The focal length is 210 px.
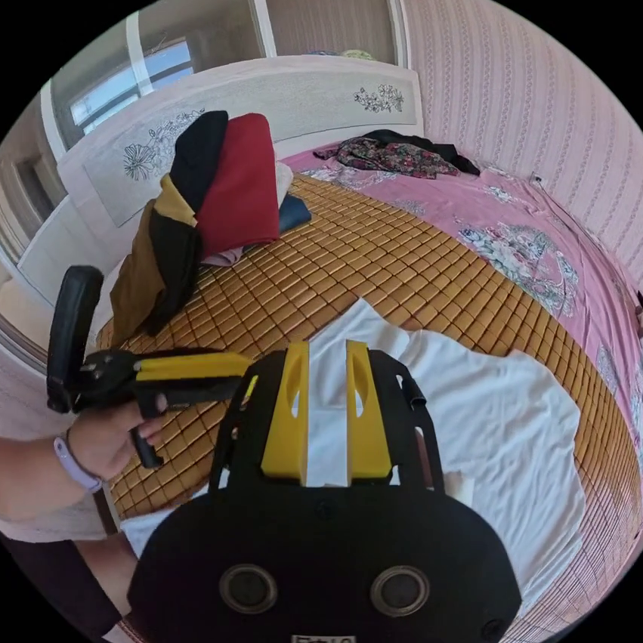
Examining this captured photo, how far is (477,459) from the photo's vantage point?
16.3 centimetres

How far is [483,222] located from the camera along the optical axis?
41.7cm

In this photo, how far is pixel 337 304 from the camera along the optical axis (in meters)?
0.299

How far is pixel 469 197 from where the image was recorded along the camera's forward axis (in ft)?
1.630

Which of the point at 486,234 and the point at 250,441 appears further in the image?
the point at 486,234

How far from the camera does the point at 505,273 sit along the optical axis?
1.031ft

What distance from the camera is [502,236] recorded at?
0.382 metres

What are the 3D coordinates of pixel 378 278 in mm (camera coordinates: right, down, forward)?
(88, -68, 320)

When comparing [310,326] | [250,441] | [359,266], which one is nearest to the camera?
[250,441]

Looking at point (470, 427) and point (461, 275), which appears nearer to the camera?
point (470, 427)

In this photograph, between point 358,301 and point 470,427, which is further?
point 358,301

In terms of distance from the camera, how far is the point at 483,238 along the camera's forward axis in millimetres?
377

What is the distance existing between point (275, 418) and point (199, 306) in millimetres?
335

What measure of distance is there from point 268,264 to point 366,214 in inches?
9.79

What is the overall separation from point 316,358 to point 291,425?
0.609ft

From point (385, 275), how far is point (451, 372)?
175 mm

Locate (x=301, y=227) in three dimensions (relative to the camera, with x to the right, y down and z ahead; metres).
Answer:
(-0.043, -0.199, 0.427)

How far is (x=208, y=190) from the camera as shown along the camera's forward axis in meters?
0.309

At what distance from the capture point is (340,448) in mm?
190

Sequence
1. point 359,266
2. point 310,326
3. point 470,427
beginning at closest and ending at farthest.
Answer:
point 470,427, point 310,326, point 359,266

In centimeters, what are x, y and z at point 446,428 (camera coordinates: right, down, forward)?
(13.9, 11.6, 19.0)

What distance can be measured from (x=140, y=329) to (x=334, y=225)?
43.5 cm

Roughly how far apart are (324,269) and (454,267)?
0.753ft
